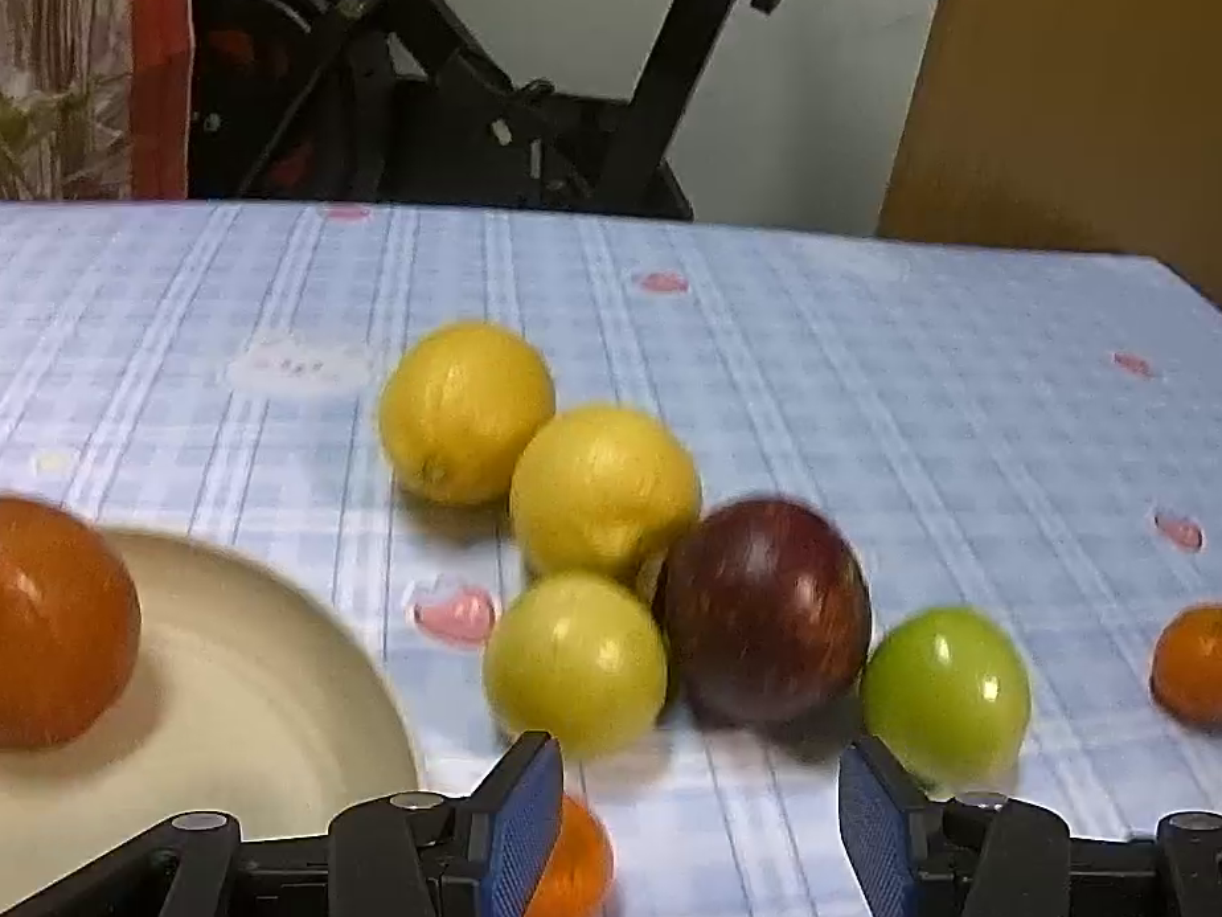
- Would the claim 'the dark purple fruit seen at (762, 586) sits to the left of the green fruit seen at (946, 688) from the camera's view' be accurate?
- yes
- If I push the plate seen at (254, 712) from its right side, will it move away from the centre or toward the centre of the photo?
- away from the centre
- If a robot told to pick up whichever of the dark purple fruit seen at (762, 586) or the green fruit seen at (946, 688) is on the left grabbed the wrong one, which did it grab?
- the green fruit
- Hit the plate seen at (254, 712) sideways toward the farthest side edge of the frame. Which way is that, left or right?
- right
